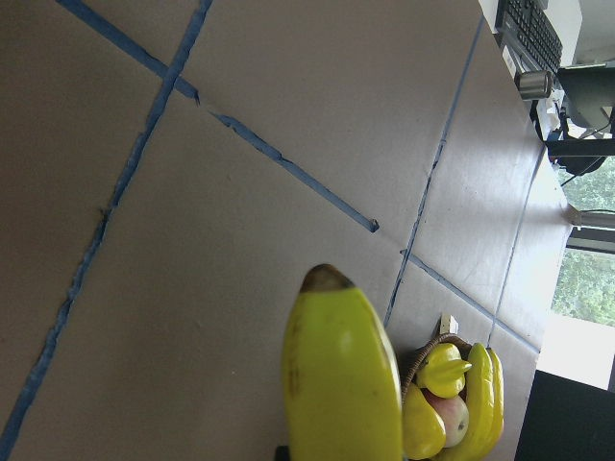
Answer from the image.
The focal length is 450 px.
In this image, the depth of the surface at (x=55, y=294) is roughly twenty-nine centimetres.
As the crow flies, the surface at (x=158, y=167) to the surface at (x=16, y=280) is twelve centimetres.
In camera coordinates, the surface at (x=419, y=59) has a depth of fifty-seven centimetres.
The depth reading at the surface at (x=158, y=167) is thirty-three centimetres.
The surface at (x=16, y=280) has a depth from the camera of twenty-seven centimetres.
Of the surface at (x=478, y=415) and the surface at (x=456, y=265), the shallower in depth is the surface at (x=478, y=415).
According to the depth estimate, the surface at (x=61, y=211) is twenty-eight centimetres from the camera.
